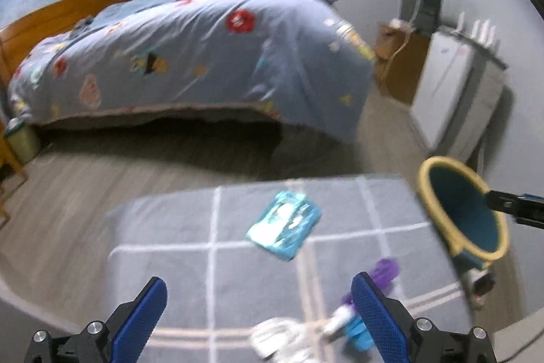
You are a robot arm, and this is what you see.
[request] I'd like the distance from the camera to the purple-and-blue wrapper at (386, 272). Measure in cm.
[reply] 24.8
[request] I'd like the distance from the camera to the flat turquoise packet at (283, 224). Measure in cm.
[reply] 31.8
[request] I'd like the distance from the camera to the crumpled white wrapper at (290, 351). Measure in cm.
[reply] 21.5
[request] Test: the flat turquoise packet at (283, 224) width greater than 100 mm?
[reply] No.
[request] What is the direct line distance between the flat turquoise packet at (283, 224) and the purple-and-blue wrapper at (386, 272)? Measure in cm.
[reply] 15.4
